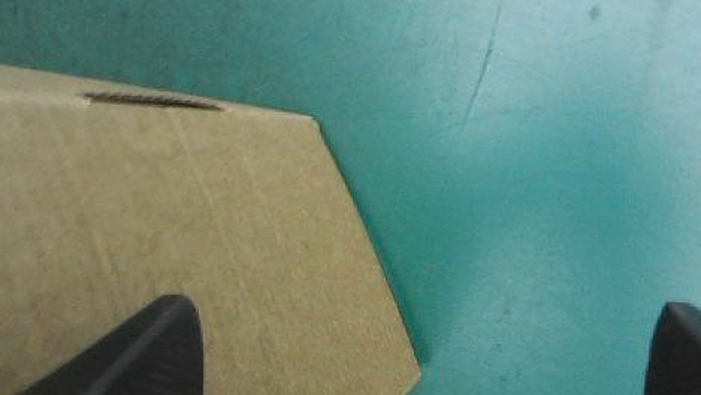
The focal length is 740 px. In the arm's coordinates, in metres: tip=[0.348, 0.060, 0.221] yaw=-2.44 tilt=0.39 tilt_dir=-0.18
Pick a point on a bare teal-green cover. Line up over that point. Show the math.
Bare teal-green cover: at (613, 56)
Spot straight below the gripper: (520, 226)
Gap right in the image ≈ 0.029 m
Gap up in the image ≈ 0.059 m
Image right, in the arm's axes = (cos(yaw), sin(yaw)) = (cos(-2.44), sin(-2.44)) = (-0.764, -0.645)
Image up, in the arm's axes = (-sin(yaw), cos(yaw)) = (0.645, -0.764)
Move = gap right × image right + gap up × image up = 0.029 × (-0.764, -0.645) + 0.059 × (0.645, -0.764) = (0.016, -0.064) m
Target = tip + move = (0.348, 0.060) + (0.016, -0.064) = (0.364, -0.004) m
Distance to move = √(0.016² + (-0.064)²) = 0.066 m
Already lined up (within 0.02 m)? 0.066 ≥ 0.02, so no
